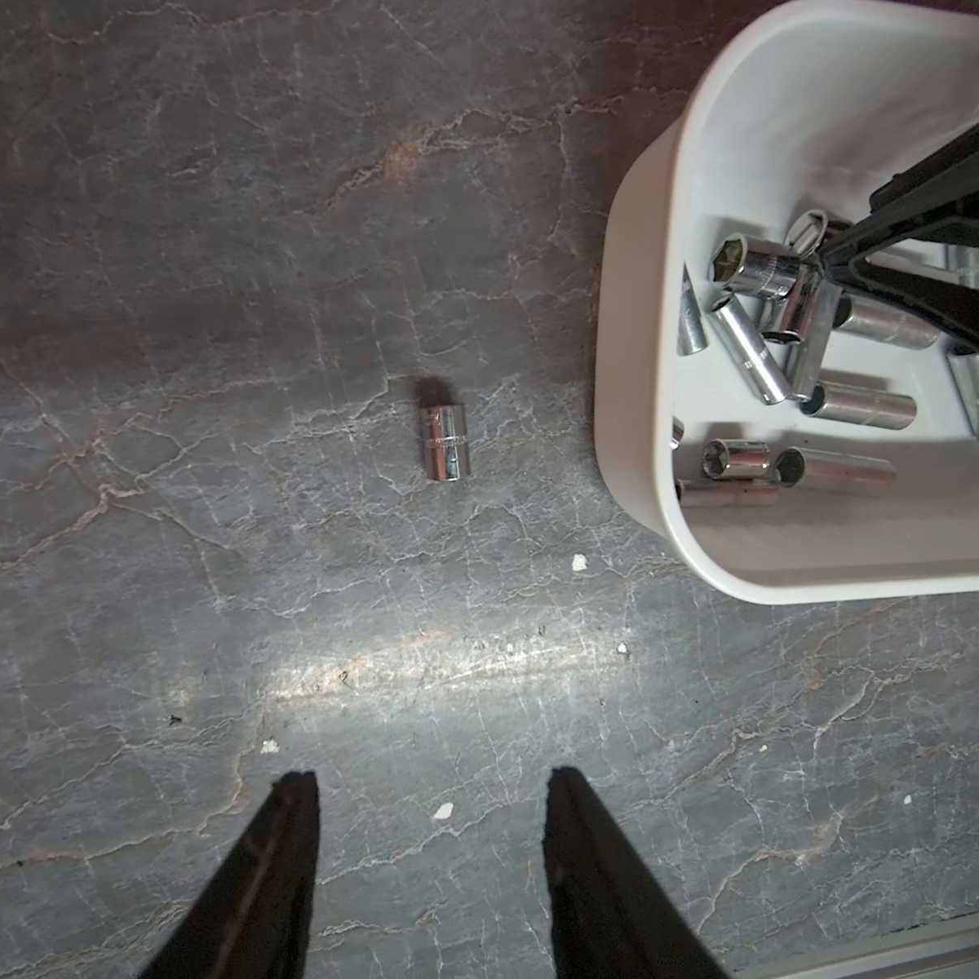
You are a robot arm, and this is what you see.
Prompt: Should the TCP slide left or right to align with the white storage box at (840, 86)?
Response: right

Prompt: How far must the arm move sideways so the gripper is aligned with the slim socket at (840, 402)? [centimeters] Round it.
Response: 17 right

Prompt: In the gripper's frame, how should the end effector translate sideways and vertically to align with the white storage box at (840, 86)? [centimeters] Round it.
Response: 14 right; 12 up

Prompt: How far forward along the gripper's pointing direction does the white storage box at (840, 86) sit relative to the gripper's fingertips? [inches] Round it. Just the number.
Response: 6

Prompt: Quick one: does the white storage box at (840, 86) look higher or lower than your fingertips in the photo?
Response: higher

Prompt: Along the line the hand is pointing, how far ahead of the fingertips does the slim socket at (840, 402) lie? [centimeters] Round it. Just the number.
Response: 16

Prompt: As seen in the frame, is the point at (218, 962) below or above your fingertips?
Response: below

